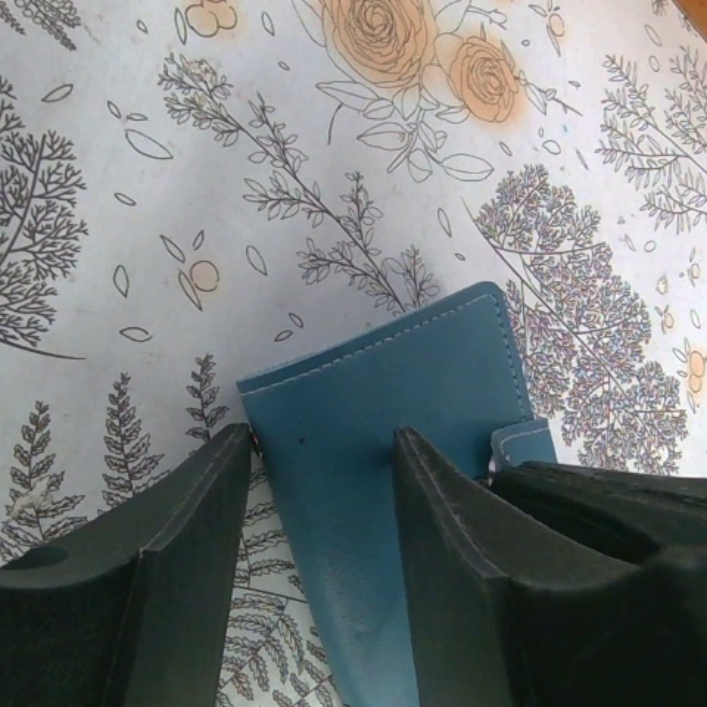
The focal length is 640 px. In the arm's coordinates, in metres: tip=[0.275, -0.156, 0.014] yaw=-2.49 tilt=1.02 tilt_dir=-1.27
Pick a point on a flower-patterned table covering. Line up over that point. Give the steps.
Flower-patterned table covering: at (65, 205)
Where the gripper would land: (322, 439)
Gap right in the picture ≈ -0.056 m
Gap up in the picture ≈ 0.050 m
Picture right, in the arm's axes = (cos(yaw), sin(yaw)) = (cos(-2.49), sin(-2.49)) = (-0.795, -0.606)
Picture up, in the arm's axes = (-sin(yaw), cos(yaw)) = (0.606, -0.795)
Move = gap right · picture right + gap up · picture up = -0.056 · (-0.795, -0.606) + 0.050 · (0.606, -0.795) = (0.075, -0.006) m
Goal = tip + move = (0.275, -0.156) + (0.075, -0.006) = (0.350, -0.162) m
Length of the move = √(0.075² + (-0.006)²) = 0.075 m
Lined up before the move (within 0.02 m)? 0.075 ≥ 0.02, so no
